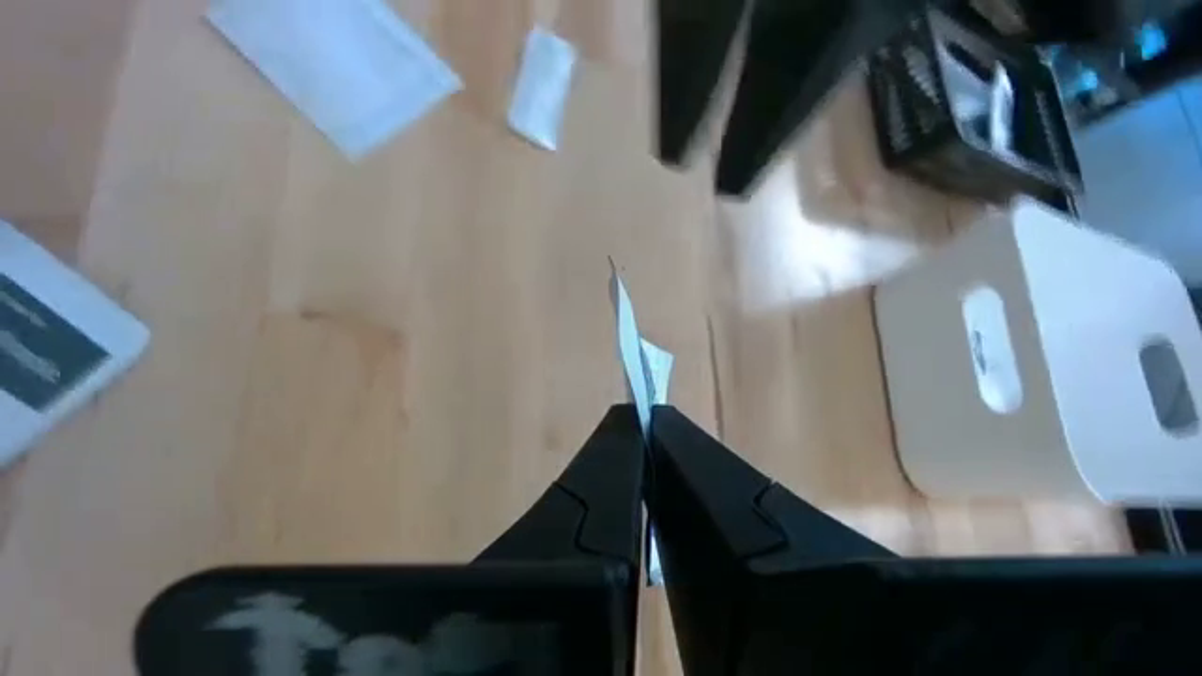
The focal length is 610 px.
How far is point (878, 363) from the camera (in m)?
0.327
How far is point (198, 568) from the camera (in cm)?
15.8
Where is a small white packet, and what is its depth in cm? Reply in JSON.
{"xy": [549, 57], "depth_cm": 26.9}
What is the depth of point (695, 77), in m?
0.138
